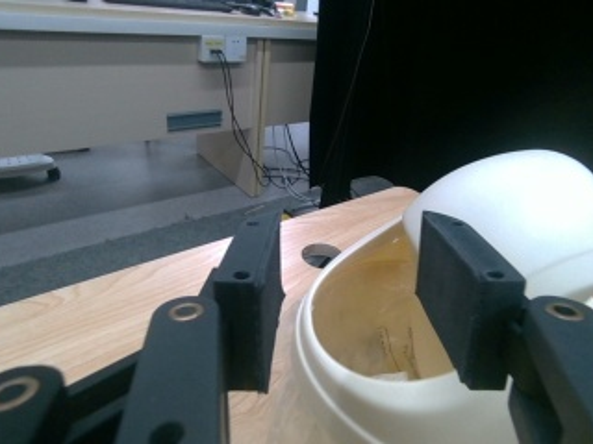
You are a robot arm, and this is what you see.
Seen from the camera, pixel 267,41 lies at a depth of 1.53 m.
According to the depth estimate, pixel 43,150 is 1.28 m from the camera.
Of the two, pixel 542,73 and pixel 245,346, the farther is pixel 542,73.
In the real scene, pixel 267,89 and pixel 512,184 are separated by 1.60 m, point to point.
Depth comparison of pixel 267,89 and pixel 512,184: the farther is pixel 267,89.
